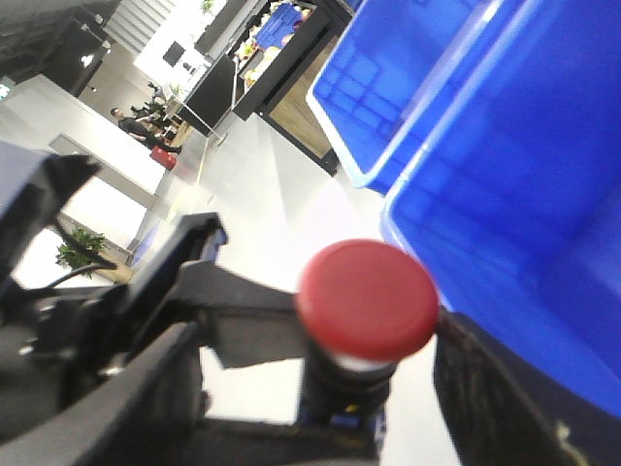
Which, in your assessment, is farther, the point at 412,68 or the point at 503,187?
the point at 412,68

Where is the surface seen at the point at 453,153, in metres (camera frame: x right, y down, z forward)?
(0.110, -0.051, 0.360)

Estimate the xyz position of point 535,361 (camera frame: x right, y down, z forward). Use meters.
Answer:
(0.128, 0.079, 0.272)

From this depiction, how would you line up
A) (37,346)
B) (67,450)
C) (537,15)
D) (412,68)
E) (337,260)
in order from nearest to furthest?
1. (67,450)
2. (337,260)
3. (37,346)
4. (537,15)
5. (412,68)

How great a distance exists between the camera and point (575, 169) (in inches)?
14.93

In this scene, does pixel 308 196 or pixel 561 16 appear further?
pixel 308 196

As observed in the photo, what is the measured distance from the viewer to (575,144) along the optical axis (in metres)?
0.369

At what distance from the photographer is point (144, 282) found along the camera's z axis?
0.599 feet

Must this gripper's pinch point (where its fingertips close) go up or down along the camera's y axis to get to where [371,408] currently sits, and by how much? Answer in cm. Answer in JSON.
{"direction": "down", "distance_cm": 2.4}

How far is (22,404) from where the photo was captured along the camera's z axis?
151mm

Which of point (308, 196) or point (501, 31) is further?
point (308, 196)

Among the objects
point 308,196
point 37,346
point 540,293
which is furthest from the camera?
point 308,196

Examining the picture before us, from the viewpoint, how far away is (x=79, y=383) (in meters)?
0.149

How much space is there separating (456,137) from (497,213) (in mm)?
77

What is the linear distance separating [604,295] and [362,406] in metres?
0.303

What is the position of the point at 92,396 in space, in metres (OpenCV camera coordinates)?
(-0.036, 0.029, 0.080)

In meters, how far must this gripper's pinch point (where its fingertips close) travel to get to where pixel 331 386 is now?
0.030

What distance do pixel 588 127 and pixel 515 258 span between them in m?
0.117

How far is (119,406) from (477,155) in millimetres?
336

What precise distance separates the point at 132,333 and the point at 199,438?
0.046 m

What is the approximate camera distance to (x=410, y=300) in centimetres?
11.9

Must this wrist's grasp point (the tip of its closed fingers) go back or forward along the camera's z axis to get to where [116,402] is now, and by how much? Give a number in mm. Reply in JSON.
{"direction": "back", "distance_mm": 37}

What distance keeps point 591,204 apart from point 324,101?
494 mm

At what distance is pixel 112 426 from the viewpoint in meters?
0.072

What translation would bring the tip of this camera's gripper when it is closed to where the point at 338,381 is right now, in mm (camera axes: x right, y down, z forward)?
(6, 13, 20)

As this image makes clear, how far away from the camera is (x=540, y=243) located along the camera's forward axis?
0.407 metres

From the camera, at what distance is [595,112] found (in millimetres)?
360
